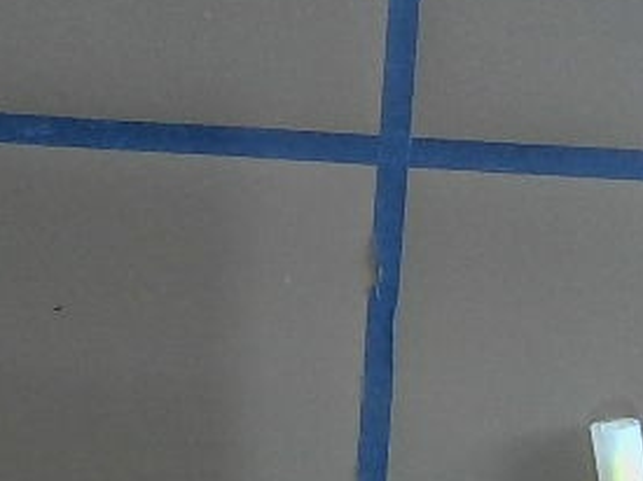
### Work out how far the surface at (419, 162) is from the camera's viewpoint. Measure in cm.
About 35.8 centimeters from the camera.

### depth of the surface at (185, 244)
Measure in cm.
Approximately 36.1 centimeters.

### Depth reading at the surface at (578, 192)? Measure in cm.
Depth: 35.7 centimeters.

